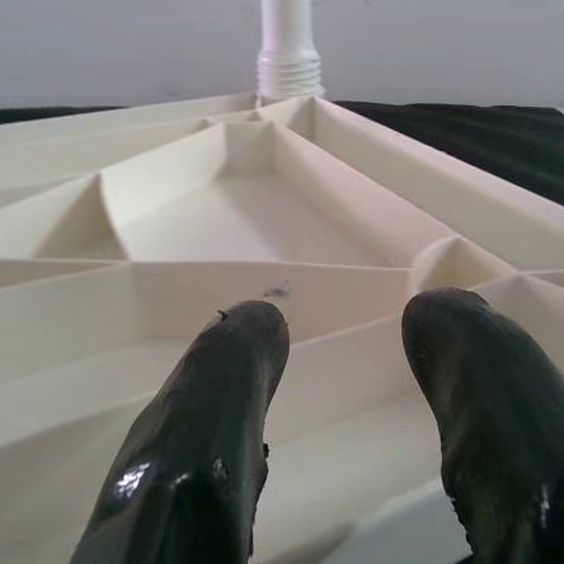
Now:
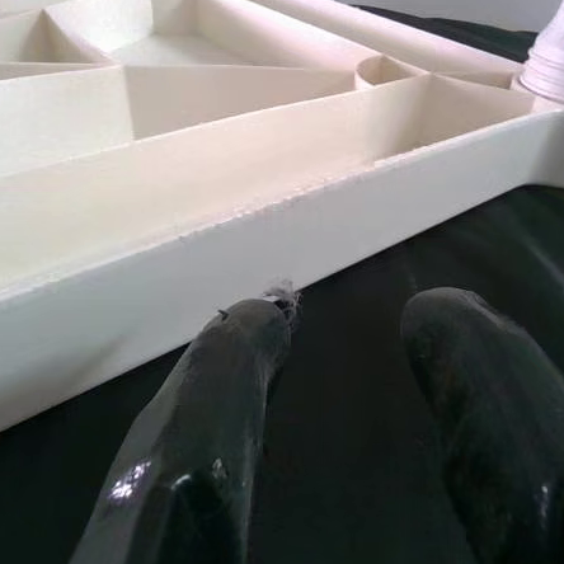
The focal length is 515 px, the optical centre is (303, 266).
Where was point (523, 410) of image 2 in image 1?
on the gripper
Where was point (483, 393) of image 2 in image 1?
on the gripper
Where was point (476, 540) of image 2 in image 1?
on the gripper
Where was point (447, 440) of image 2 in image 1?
on the gripper
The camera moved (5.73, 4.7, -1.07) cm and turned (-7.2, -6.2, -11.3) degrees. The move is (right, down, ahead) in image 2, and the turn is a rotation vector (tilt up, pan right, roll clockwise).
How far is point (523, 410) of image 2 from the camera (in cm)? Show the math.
Match in image 1: it moves with the camera, so can't triangulate
Depth ≈ 6.2 cm
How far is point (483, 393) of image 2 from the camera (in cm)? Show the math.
Match in image 1: it moves with the camera, so can't triangulate
Depth ≈ 6.8 cm
